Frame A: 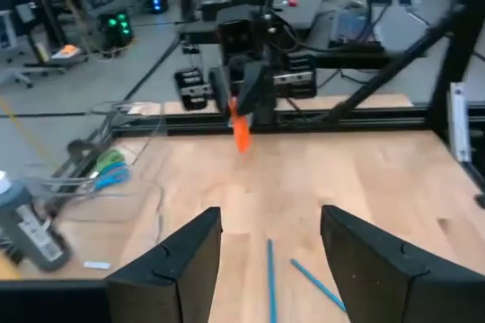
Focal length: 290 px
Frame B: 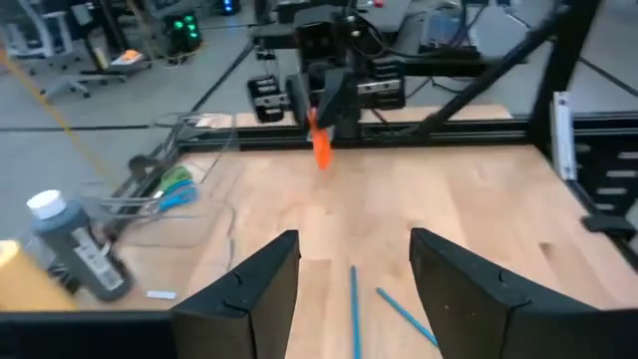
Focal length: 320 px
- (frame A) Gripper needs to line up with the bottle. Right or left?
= left
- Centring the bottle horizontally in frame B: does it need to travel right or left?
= right
